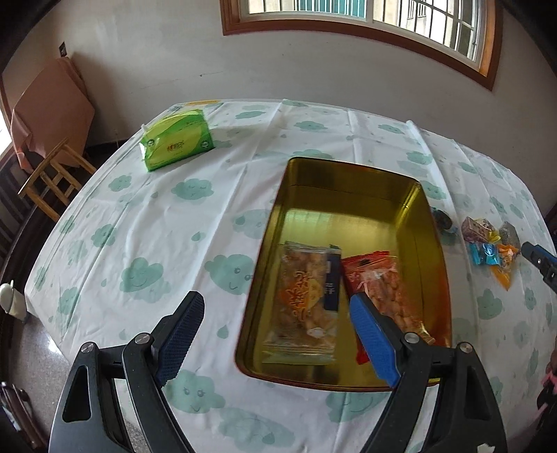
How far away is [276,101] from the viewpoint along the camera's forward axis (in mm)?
489

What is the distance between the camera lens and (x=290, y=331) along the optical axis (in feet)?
0.511

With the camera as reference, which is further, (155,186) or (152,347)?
(155,186)

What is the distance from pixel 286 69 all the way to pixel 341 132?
86.7 centimetres

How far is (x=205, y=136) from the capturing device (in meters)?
0.335

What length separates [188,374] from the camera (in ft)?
0.526

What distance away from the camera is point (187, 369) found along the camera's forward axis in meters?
0.162

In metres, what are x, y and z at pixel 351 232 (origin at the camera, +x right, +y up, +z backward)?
(0.090, 0.005, -0.248)

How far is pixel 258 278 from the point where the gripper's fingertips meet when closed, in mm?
45

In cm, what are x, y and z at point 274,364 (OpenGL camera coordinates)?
(-0.2, -11.2, -16.6)

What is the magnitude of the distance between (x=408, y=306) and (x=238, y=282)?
168mm

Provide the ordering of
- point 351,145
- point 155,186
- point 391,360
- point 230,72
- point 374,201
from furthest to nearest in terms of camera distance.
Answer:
point 230,72 > point 351,145 > point 155,186 > point 374,201 > point 391,360

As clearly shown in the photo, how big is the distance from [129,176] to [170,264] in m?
0.248

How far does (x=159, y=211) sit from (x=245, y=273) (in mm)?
166

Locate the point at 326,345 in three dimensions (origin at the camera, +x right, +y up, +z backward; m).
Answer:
(0.039, -0.086, -0.152)

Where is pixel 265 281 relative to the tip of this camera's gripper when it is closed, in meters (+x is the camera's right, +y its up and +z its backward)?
(-0.011, -0.009, -0.080)

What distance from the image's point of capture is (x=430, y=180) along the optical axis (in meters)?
0.308

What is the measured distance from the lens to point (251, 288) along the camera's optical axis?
0.158 meters

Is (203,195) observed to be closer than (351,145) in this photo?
Yes

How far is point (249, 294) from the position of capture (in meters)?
0.156

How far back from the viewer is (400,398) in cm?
4.2

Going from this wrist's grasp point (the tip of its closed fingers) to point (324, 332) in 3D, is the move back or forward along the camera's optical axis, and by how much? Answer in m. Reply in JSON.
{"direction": "forward", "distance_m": 0.021}

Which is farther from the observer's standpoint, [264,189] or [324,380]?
[264,189]

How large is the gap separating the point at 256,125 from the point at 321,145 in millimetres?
147

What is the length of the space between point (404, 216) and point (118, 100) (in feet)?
6.899

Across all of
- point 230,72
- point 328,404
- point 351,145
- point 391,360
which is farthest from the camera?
point 230,72

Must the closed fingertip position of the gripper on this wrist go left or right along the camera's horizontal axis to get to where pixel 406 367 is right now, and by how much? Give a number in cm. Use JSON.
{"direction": "right", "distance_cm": 4.5}
